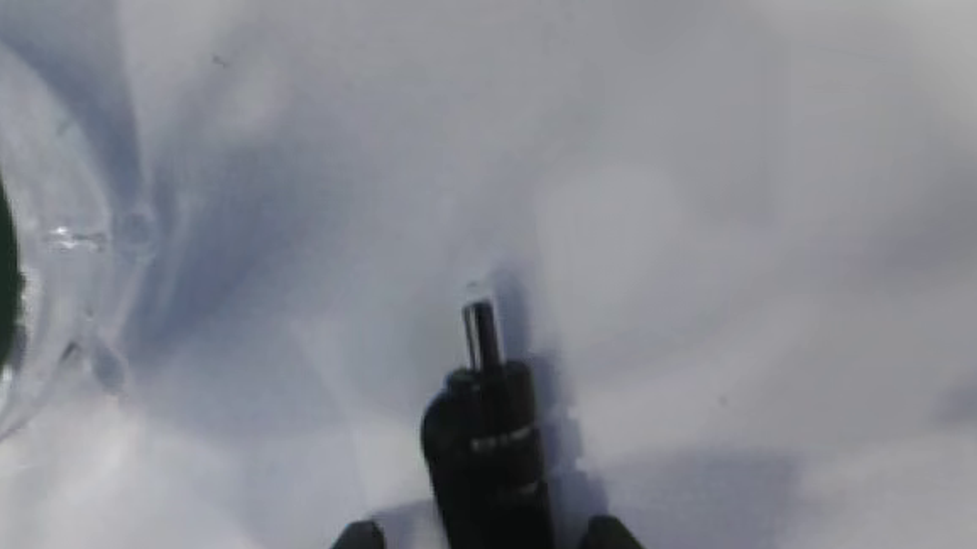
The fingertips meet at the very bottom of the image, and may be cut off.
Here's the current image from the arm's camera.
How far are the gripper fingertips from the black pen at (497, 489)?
15 millimetres
